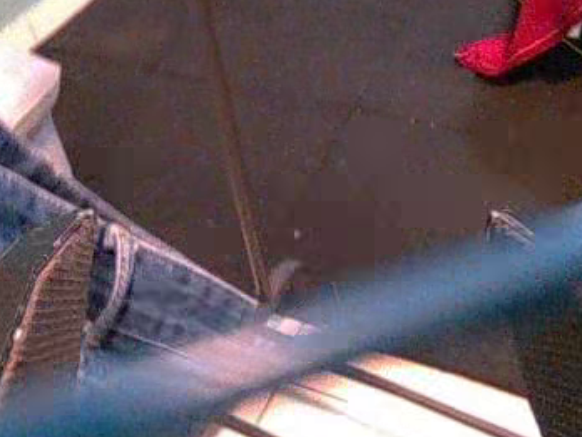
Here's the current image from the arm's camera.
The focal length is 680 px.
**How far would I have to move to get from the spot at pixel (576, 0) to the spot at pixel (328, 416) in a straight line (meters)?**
about 0.742 m

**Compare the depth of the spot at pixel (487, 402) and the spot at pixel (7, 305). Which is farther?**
the spot at pixel (487, 402)

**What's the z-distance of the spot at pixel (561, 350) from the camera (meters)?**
about 0.093 m

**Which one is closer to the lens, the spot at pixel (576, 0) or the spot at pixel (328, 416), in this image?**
the spot at pixel (328, 416)

